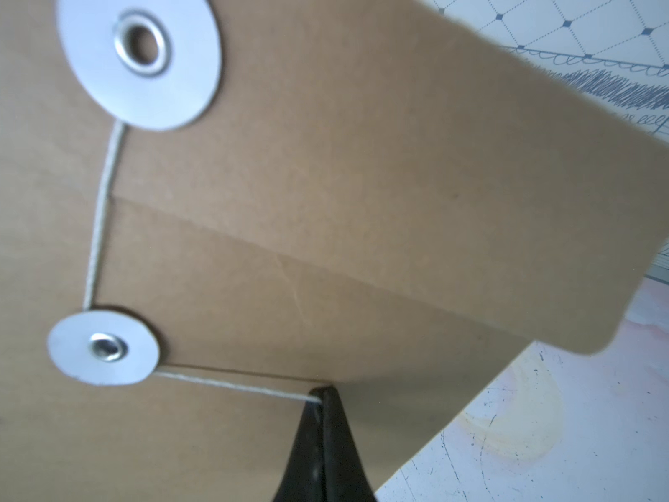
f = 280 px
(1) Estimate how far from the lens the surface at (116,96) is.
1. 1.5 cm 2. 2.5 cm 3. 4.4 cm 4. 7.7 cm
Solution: 3.
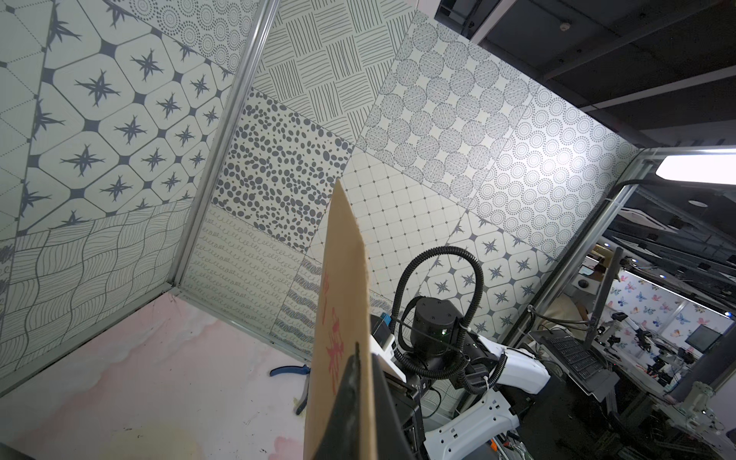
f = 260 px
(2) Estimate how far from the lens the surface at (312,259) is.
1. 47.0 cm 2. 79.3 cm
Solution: 2.
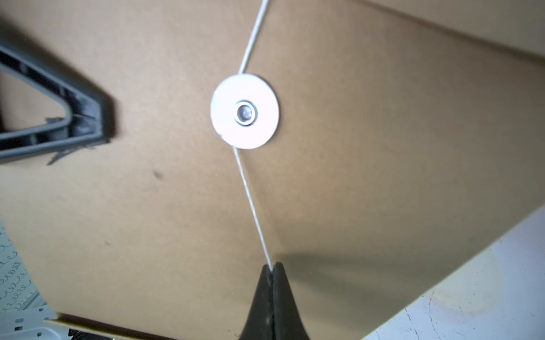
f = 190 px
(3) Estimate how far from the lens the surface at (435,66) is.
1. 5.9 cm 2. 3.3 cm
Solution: 1.
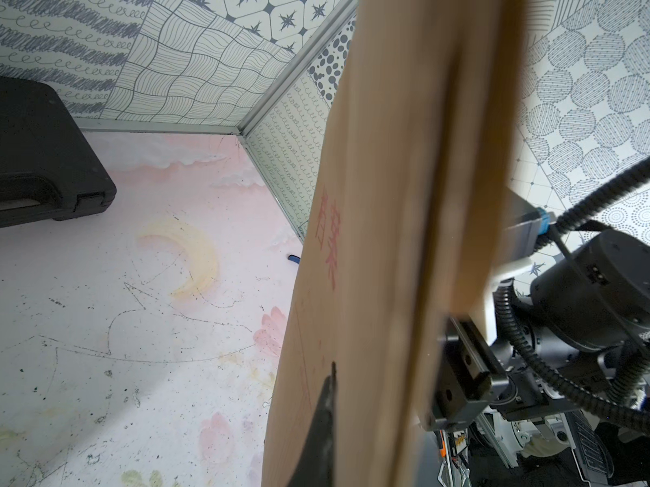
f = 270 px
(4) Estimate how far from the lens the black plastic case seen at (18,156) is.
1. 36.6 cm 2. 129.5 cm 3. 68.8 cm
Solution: 1.
